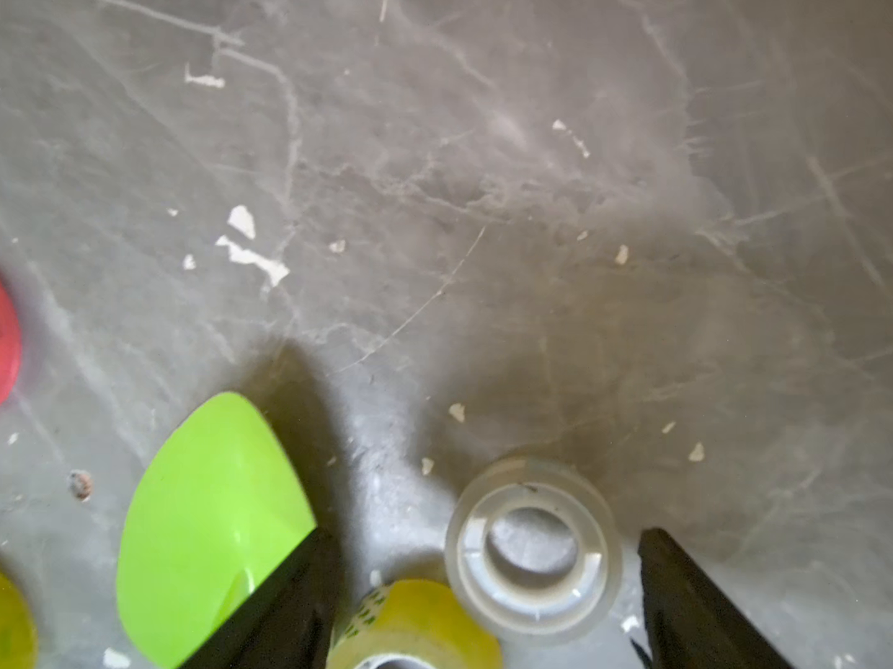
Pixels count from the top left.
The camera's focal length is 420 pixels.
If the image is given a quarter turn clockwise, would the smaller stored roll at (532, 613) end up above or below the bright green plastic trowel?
below
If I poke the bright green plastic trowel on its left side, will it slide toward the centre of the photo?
yes
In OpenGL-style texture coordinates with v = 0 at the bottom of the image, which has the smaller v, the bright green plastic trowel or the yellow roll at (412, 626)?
the yellow roll
